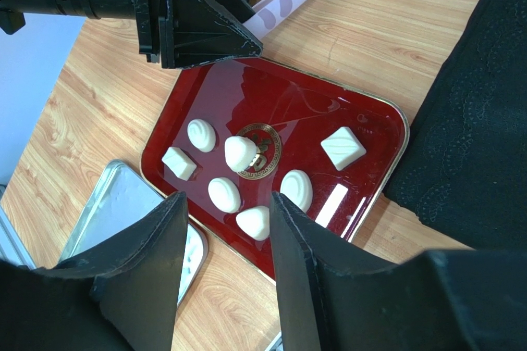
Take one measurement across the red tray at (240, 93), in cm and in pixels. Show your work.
Actual size ≈ 17.1 cm
Opposite edges: (220, 238), (312, 76)
Apparent size = √((312 − 220)² + (238 − 76)²) = 186 px
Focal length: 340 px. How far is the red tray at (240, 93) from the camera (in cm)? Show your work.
Depth = focal length × actual size ÷ apparent size = 340 × 17.1 ÷ 186 = 31.3 cm
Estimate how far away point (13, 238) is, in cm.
53.2
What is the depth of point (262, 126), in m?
0.322
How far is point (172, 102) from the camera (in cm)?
37.7
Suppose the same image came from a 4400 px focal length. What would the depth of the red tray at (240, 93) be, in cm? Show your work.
Depth = focal length × actual size ÷ apparent size = 4400 × 17.1 ÷ 186 = 404.5 cm
